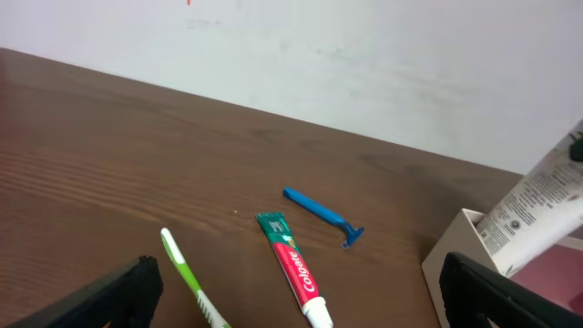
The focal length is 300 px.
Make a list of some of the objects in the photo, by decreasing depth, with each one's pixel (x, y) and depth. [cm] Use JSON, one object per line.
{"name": "blue razor", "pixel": [332, 218], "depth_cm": 36.3}
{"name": "red toothpaste tube", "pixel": [274, 225], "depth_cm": 32.7}
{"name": "white cardboard box", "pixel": [461, 236], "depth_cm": 28.4}
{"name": "white bottle", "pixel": [546, 205], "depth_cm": 23.3}
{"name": "green toothbrush", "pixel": [211, 314], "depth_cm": 23.2}

